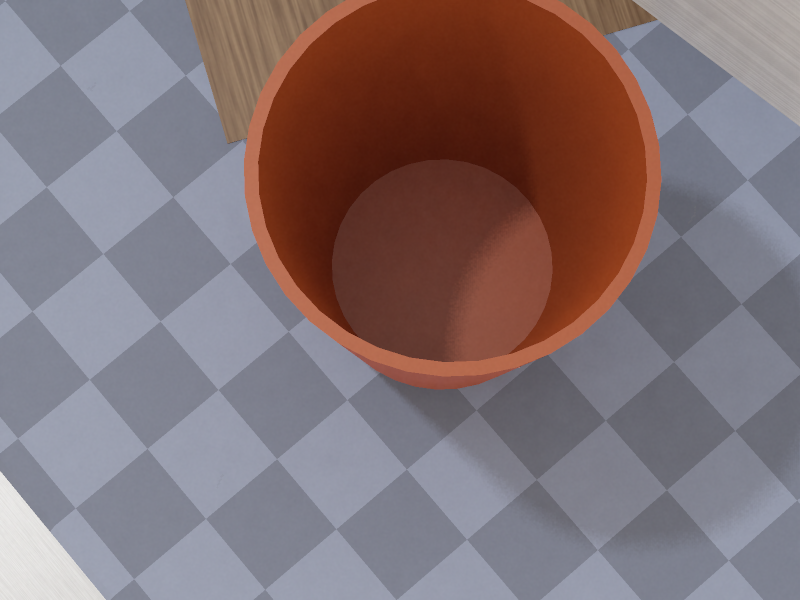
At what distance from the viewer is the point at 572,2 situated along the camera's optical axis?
576 millimetres

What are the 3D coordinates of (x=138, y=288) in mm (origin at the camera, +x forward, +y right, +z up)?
(560, -65, 3)

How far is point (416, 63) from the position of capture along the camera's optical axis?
509 mm

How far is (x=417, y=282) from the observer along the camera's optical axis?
0.557 m

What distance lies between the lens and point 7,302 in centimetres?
55.9

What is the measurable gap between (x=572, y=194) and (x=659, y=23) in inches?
2.75

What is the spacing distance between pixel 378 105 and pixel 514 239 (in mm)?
58

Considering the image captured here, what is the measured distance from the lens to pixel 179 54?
573 mm

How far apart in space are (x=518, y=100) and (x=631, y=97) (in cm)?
5.4

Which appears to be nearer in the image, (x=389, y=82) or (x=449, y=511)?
(x=389, y=82)

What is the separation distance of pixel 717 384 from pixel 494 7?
12.6 centimetres

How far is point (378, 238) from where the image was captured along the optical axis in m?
0.559

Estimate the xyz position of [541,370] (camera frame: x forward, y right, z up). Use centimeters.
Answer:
(55.7, 3.5, -1.8)

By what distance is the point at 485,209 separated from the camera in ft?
1.839

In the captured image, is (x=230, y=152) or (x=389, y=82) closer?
(x=389, y=82)

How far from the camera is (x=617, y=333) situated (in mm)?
559

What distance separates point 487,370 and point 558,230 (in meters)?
0.098

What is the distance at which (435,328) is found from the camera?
0.555 m

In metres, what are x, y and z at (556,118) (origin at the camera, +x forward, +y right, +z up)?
(0.513, 0.036, 0.042)

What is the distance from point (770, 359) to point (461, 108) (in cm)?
10.1
